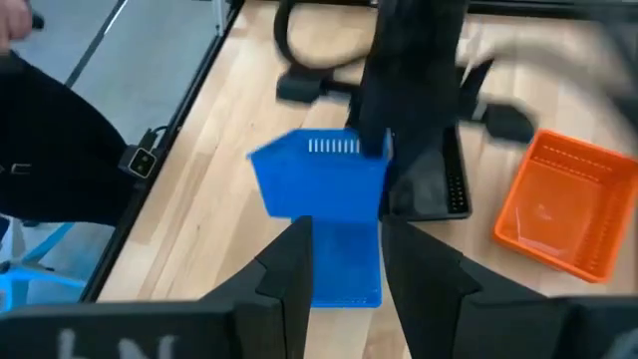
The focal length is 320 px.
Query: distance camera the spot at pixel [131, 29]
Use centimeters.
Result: Depth: 207.8 centimeters.
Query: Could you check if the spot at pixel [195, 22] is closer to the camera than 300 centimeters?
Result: yes
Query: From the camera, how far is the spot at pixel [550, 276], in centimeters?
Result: Looks like 40.4 centimeters.
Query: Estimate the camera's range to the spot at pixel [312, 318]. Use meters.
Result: Around 0.445 meters.
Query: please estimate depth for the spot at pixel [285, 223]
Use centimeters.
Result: Close to 50.3 centimeters.
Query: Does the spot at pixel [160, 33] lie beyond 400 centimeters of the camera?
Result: no
